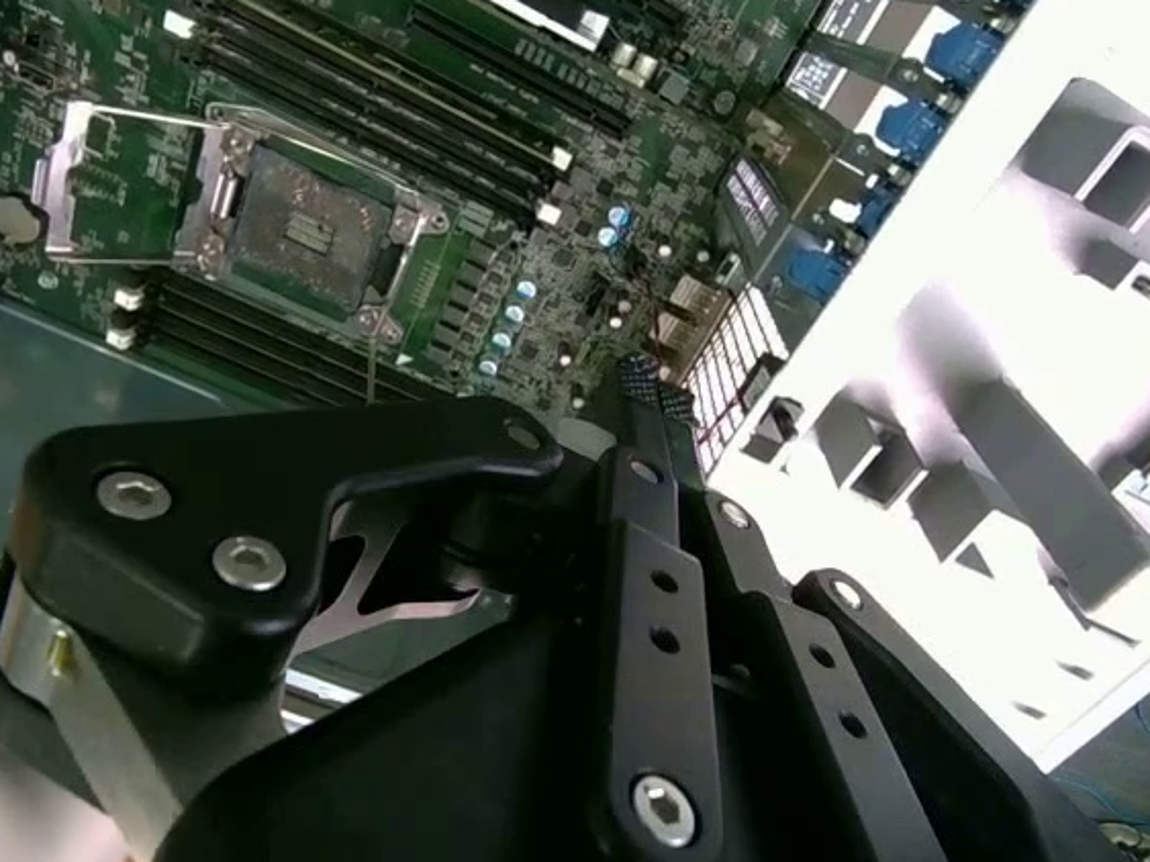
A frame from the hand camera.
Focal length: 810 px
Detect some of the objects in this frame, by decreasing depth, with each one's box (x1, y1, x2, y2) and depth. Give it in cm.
- blue cable connector: [786, 249, 850, 304], 21.7 cm
- blue cable connector: [854, 182, 901, 239], 21.6 cm
- blue cable connector: [876, 100, 948, 165], 19.9 cm
- blue cable connector: [925, 22, 1003, 90], 19.0 cm

